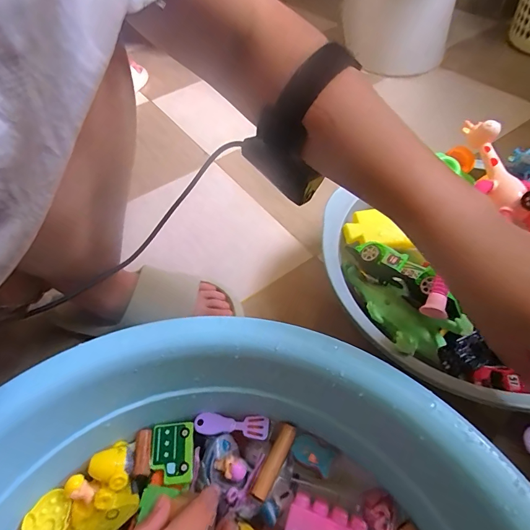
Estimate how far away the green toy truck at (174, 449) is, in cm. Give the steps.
Edge pixels: (173, 422), (170, 485)
Real size ≈ 5.5 cm
Size in the image = √((173 - 170)² + (485 - 422)²) = 63 px
Focal length ≈ 360 px
Distance = focal length · real size / size in the image = 360 · 5.5 / 63 = 31.4 cm
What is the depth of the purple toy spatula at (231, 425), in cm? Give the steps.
Edge pixels: (193, 422), (269, 428)
Real size ≈ 6.9 cm
Size in the image = √((269 - 193)² + (428 - 422)²) = 76 px
Distance = focal length · real size / size in the image = 360 · 6.9 / 76 = 32.7 cm
